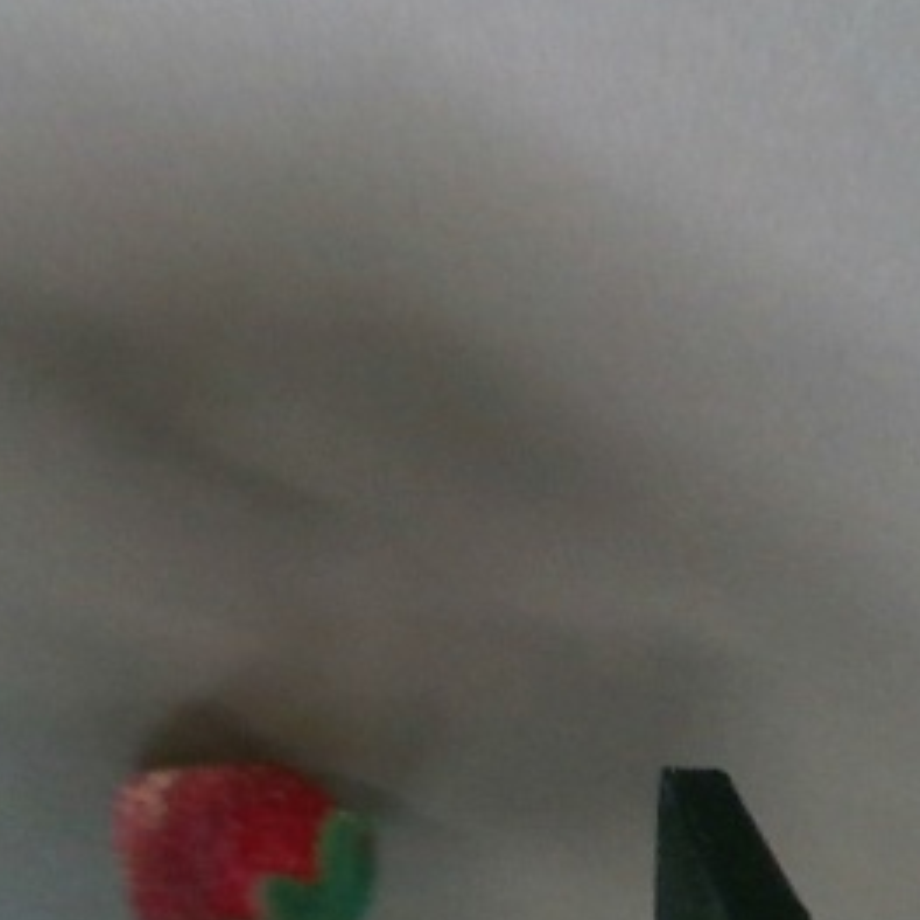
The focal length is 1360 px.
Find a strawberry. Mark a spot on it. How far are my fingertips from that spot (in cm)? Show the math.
Where the fingertips would meet: at (261, 797), depth ≈ 16.4 cm
Strawberry: at (246, 862), depth ≈ 17.2 cm
Ahead = object depth - fingertip depth = 17.2 - 16.4 = 0.8 cm
Right of the fingertips ≈ -0.2 cm
Down from the fingertips ≈ 1.1 cm
Distance = √(ahead² + right² + down²) = √(0.8² + (-0.2)² + 1.1²) = 1.4 cm
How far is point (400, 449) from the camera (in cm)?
18.0
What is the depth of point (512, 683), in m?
0.189
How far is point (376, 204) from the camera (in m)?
0.172
